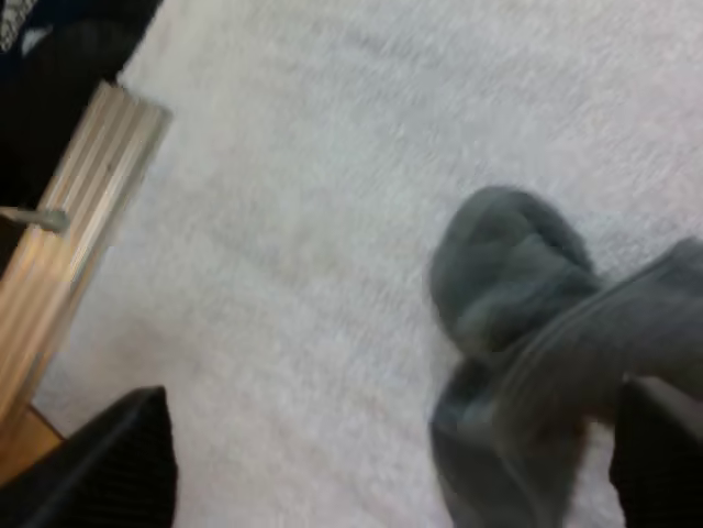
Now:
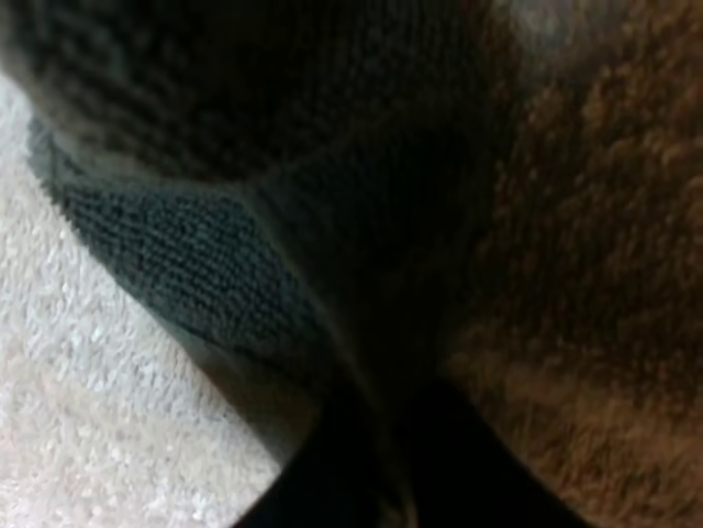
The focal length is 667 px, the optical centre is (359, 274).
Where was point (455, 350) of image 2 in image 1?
out of view
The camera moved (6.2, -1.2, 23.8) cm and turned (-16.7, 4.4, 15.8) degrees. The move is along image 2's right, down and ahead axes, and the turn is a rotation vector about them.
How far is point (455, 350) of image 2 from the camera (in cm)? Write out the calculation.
Same point in image 1: out of view, so can't triangulate
Depth: about 14.0 cm
